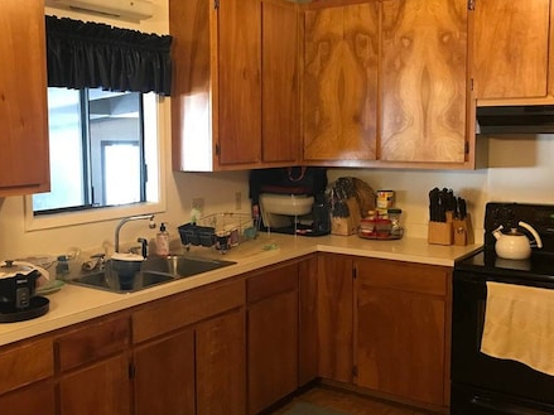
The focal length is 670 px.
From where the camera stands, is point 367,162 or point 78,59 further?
point 367,162

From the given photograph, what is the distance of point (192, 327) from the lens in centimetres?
298

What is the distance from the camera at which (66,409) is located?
240cm

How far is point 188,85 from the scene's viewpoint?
138 inches

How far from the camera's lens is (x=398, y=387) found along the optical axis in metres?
3.71

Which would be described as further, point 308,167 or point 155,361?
point 308,167

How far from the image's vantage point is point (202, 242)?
3517 millimetres

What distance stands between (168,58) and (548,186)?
2154mm

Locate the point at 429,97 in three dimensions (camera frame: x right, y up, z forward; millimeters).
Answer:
(816, 589, 3678)

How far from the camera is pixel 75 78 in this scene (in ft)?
9.70

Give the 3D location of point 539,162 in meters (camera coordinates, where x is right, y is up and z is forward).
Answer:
(1.42, 0.25, 3.77)

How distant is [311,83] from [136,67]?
1188mm

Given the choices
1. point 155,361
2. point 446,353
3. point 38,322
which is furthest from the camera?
point 446,353

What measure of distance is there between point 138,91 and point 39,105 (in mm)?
830

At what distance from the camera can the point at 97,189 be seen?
3371 millimetres

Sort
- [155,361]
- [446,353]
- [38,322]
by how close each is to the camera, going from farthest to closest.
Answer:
[446,353] > [155,361] > [38,322]

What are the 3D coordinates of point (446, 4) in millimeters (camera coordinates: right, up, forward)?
(877, 1058, 3571)

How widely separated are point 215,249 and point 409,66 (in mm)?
1449

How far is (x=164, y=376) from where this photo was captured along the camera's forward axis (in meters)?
2.83

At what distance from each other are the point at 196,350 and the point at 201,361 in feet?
0.23

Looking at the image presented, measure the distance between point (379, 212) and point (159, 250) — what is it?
1.43 meters

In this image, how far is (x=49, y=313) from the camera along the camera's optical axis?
237 centimetres

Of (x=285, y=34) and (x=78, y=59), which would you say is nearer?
(x=78, y=59)
